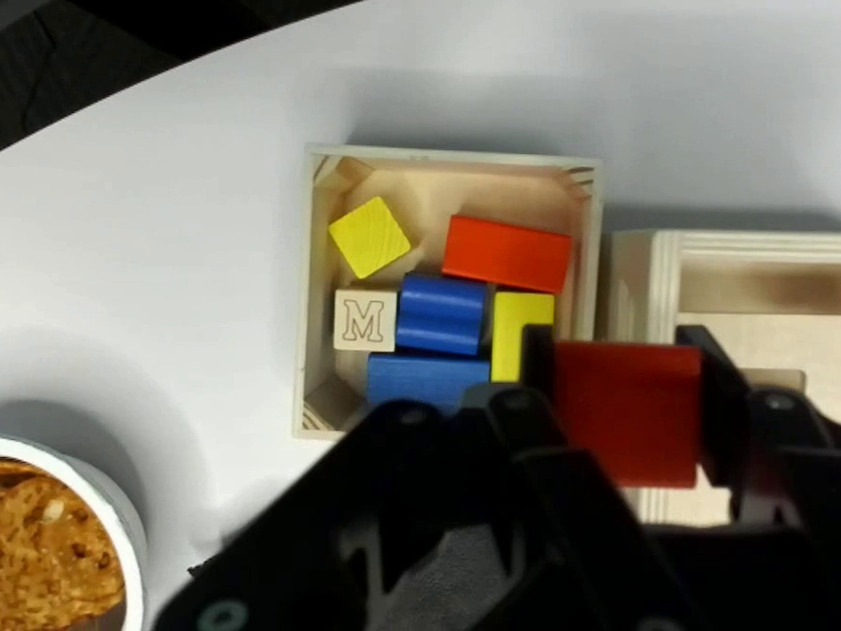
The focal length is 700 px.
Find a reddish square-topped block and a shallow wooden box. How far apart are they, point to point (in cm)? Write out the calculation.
Reddish square-topped block: at (626, 385), depth: about 15.0 cm
Shallow wooden box: at (538, 192), depth: about 36.0 cm
Gap across the image: about 7.2 cm
Depth gap = 36.0 - 15.0 = 21.0 cm
Straight-line distance = sqrt(gap across the image^2 + depth gap^2) = sqrt(7.2^2 + 21.0^2) = 22.2 cm
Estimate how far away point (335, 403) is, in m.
0.339
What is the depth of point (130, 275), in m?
0.373
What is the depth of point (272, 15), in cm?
107.3
